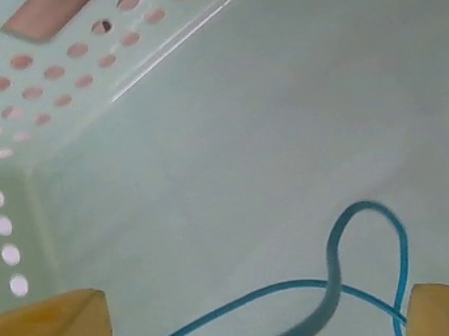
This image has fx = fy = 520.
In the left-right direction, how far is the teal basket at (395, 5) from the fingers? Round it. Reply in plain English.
Something like 5 centimeters to the right.
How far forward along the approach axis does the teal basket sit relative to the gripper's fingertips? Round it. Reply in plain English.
11 centimeters along the approach axis.
